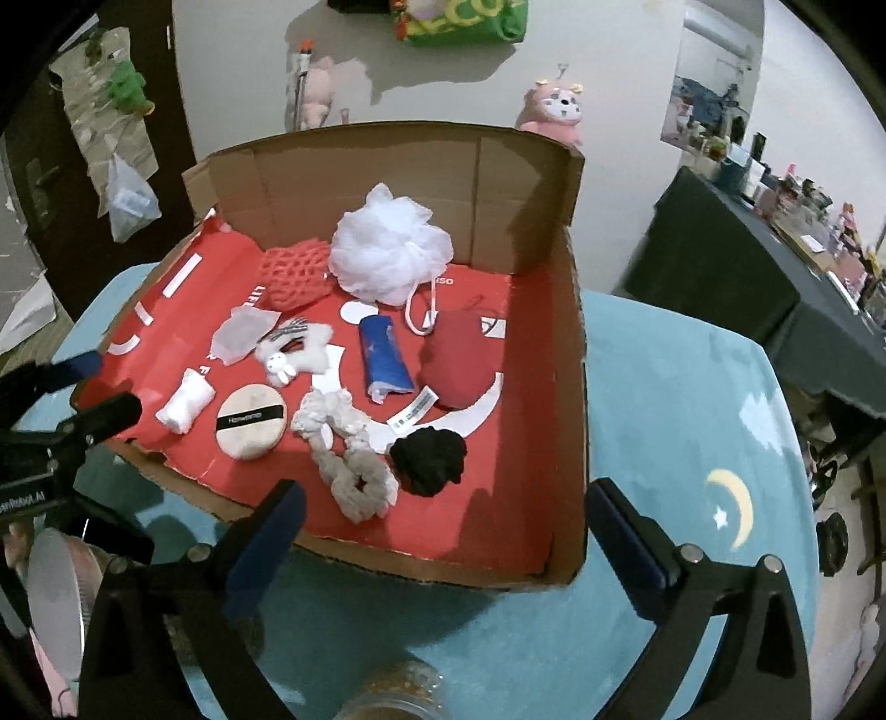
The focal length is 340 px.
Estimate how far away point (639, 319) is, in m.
0.288
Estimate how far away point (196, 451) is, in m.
0.188
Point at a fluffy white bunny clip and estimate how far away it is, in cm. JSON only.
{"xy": [294, 349], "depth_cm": 23.0}
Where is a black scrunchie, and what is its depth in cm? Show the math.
Position in the image: (429, 454)
Endpoints: (397, 476), (466, 442)
Apparent span = √((466 - 397)² + (476 - 442)²) = 77 px
Real span ≈ 4.1 cm
Depth = focal length × real span / apparent span = 340 × 4.1 / 77 = 18.1 cm
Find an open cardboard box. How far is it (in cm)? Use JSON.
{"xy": [573, 355], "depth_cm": 16.6}
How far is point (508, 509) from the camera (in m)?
0.178
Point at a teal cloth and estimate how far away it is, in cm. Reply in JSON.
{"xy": [681, 399], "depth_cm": 23.4}
